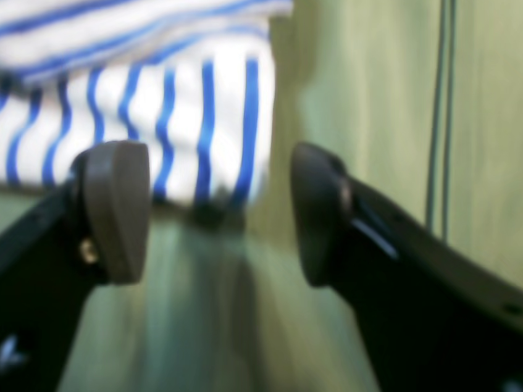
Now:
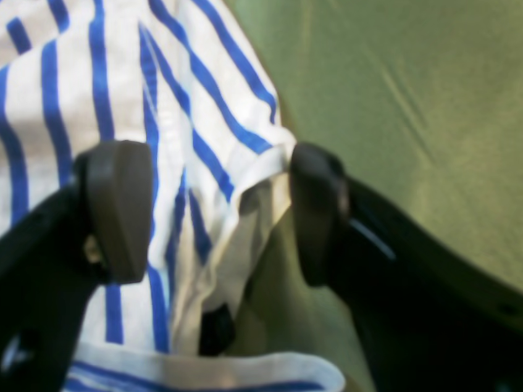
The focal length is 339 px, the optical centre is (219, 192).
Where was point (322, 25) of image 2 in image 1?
out of view
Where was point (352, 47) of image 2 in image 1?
out of view
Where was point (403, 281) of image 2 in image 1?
on the gripper
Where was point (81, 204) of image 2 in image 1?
on the gripper
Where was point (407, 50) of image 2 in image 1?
out of view
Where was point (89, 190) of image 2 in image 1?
on the gripper
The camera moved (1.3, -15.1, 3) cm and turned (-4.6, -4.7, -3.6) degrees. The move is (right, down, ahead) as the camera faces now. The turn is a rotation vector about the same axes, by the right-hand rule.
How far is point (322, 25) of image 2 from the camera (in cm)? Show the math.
Match in image 1: out of view, so can't triangulate
Depth ≈ 14.4 cm
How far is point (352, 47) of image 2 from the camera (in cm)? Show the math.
Match in image 1: out of view, so can't triangulate
Depth ≈ 14.0 cm
